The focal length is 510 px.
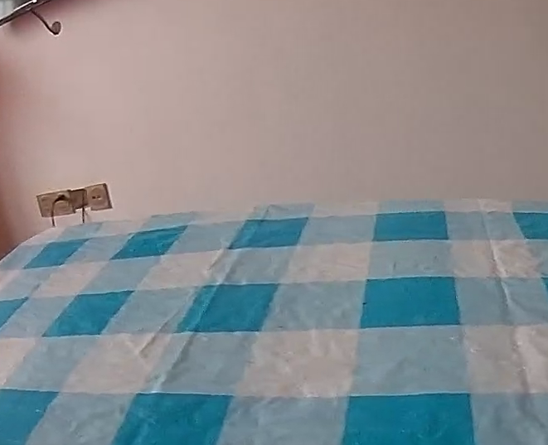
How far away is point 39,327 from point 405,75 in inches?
46.74

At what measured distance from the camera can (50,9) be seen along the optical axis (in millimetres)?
1514

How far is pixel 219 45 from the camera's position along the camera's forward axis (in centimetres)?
142.4

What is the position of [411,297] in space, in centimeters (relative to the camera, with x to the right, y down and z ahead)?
(8.2, 4.4, 29.4)

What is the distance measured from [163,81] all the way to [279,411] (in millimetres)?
1434

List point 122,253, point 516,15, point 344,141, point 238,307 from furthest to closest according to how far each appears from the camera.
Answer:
point 344,141 > point 516,15 > point 122,253 > point 238,307

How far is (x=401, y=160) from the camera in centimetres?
140.4

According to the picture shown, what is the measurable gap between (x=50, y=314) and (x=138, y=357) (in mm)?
120

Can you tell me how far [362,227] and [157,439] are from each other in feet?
0.784

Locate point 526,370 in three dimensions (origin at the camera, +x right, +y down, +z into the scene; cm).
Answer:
(12.0, 6.9, 21.5)

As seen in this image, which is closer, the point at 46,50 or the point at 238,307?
the point at 238,307

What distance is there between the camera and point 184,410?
236mm

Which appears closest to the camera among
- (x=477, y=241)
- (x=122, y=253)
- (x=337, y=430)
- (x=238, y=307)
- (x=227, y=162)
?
(x=337, y=430)

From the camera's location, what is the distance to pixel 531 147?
1.277 metres

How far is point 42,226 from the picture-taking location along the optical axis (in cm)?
186.3

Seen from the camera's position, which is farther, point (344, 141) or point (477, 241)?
point (344, 141)

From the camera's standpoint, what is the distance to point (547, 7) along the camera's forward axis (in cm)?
112.1

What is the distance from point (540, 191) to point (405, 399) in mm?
1303

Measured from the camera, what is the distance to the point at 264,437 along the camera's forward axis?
0.210 meters

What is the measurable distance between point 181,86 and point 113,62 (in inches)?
10.25

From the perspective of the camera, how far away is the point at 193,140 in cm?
155.9

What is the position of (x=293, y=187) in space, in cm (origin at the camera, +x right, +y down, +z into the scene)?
(5.7, -10.4, 152.9)

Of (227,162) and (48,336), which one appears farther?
(227,162)
